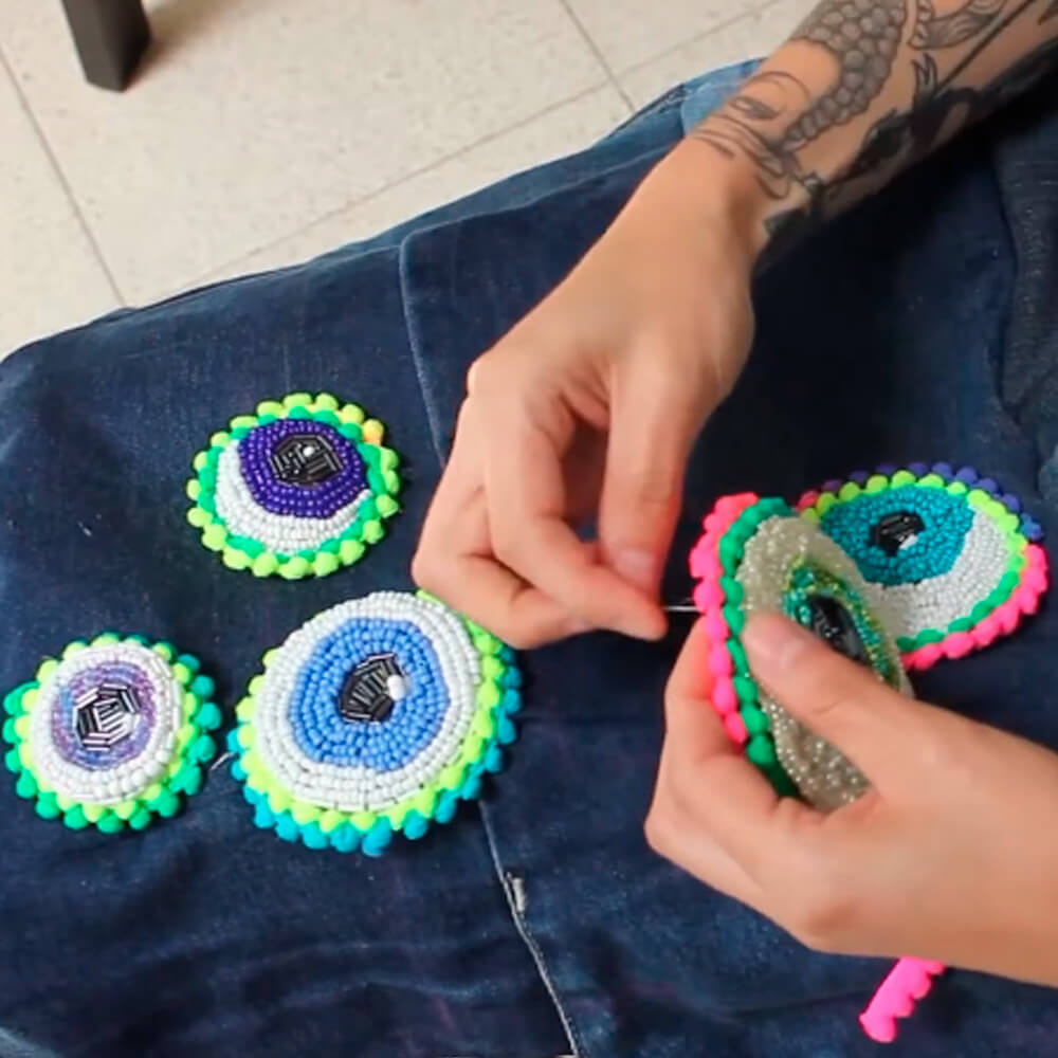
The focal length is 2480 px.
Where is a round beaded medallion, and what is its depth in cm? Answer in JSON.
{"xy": [807, 596], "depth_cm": 63.2}
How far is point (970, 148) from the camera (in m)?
0.729
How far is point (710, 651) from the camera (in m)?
0.614
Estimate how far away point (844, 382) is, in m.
0.708
